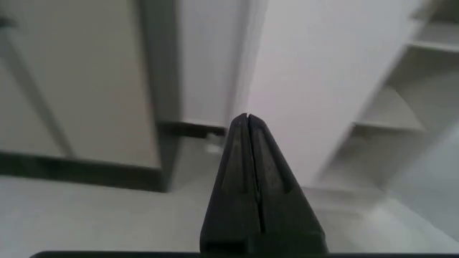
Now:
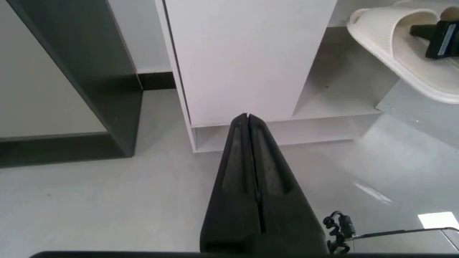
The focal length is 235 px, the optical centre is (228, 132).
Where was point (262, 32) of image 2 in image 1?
[303, 122]
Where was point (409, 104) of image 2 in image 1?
[410, 193]
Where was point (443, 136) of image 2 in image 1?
[440, 226]
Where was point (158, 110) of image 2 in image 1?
[193, 155]
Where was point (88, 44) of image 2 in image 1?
[165, 101]
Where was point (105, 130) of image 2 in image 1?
[158, 167]
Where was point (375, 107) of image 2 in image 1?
[381, 189]
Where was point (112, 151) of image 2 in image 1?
[152, 185]
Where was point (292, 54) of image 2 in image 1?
[321, 140]
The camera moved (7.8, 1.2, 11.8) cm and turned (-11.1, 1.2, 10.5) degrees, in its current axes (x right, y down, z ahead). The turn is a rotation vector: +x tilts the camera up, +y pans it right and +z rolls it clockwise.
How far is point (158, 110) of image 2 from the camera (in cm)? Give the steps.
Match in image 1: (193, 155)
Lens distortion: small
Without the rotation = (193, 155) rotated by (11.1, -1.2, -10.5) degrees = (189, 116)
Shift in x = 189 - 158 = 31 px
Pixels from centre = 189 - 228 = -39 px
Depth = (focal length * move right - pixels from centre * move ahead) / shift = (235 * 7.8 - (-39) * 11.8) / 31 = (1833 - (-460.2)) / 31 = 2293.2 / 31 = 74.0 cm
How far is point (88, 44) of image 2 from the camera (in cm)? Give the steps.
Match in image 1: (165, 101)
Lens distortion: small
Without the rotation = (165, 101) rotated by (11.1, -1.2, -10.5) degrees = (148, 66)
Shift in x = 148 - 88 = 60 px
Pixels from centre = 148 - 228 = -80 px
Depth = (focal length * move right - pixels from centre * move ahead) / shift = (235 * 7.8 - (-80) * 11.8) / 60 = (1833 - (-944)) / 60 = 2777 / 60 = 46.3 cm
